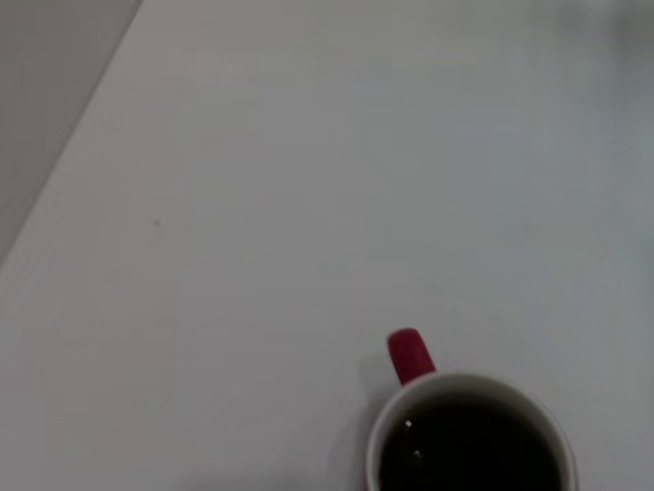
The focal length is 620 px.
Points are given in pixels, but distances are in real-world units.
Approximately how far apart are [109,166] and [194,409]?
0.22 metres

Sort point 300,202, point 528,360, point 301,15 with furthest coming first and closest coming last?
point 301,15 > point 300,202 > point 528,360

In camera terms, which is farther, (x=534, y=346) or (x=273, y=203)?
(x=273, y=203)

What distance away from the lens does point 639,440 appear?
316 millimetres

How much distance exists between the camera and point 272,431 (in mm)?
356

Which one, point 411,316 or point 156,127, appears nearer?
point 411,316

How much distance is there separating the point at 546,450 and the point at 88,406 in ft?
0.88

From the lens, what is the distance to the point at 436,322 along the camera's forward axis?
370mm

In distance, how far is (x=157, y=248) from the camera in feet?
1.45

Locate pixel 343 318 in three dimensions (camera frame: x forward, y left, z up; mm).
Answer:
(383, -15, -44)

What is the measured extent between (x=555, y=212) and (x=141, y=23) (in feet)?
1.35

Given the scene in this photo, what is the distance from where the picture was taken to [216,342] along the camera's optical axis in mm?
393

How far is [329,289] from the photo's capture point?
39.7cm

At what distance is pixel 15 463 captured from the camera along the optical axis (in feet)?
1.23

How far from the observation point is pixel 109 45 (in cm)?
56.3

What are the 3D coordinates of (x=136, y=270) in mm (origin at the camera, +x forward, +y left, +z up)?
(435, 128, -16)

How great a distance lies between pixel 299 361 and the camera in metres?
0.37

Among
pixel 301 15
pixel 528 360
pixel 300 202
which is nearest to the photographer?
pixel 528 360

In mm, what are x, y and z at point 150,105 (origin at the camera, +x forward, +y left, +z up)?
(523, 141, 119)

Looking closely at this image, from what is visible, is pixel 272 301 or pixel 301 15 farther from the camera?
pixel 301 15

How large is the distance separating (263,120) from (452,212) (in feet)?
0.56

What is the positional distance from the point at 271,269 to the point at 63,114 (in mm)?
234

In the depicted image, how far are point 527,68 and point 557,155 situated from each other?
86mm
